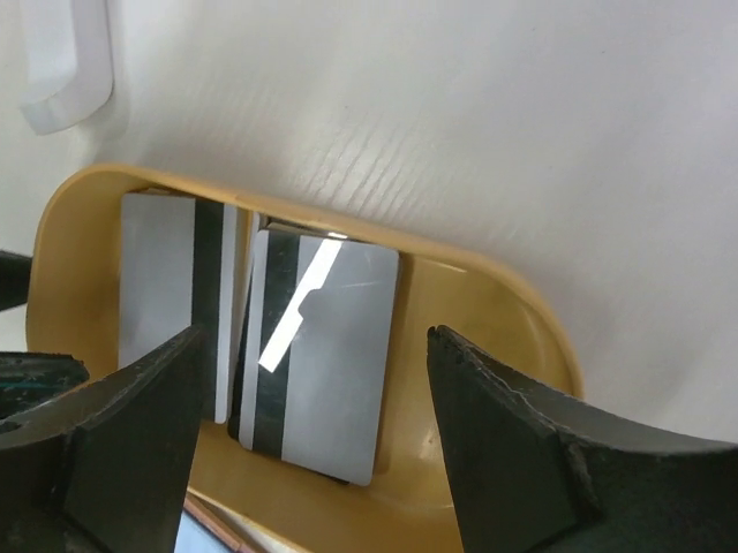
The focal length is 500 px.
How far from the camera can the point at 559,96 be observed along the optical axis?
0.518 ft

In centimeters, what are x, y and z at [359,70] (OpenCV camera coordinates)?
(-0.4, -7.2, 17.5)

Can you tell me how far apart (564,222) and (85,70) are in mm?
191

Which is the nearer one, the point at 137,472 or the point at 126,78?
the point at 137,472

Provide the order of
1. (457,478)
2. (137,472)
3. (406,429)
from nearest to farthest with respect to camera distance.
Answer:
1. (137,472)
2. (457,478)
3. (406,429)

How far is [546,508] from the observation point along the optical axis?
0.238 feet

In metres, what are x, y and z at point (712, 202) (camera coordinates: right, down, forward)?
(0.096, -0.021, 0.149)

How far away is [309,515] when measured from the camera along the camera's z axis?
16.5 centimetres

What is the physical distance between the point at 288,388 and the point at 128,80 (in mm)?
148

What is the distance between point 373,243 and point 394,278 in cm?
1.4

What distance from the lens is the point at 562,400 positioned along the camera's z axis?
9.3 centimetres

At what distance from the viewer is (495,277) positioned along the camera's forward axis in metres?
0.16

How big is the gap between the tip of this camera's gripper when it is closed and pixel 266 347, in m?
0.04

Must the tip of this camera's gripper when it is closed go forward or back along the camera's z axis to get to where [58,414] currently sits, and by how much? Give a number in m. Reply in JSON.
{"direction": "back", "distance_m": 0.071}

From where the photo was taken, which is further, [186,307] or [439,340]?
[186,307]

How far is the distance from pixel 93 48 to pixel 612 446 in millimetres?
228

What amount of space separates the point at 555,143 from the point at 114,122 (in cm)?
17.8

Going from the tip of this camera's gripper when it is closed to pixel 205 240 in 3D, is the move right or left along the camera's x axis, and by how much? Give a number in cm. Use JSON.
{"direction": "left", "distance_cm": 4.4}

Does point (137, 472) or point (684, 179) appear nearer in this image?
point (137, 472)

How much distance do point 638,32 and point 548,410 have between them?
0.400 ft

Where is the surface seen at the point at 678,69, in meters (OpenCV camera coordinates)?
(0.087, -0.058, 0.148)

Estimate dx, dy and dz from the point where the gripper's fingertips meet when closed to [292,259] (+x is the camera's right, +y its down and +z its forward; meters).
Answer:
(-0.011, -0.023, 0.026)

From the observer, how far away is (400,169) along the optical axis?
17.4 centimetres

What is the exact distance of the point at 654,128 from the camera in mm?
152

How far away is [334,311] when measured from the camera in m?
0.17

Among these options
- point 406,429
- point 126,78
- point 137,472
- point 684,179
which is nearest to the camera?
point 137,472

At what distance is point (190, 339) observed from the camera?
0.12m
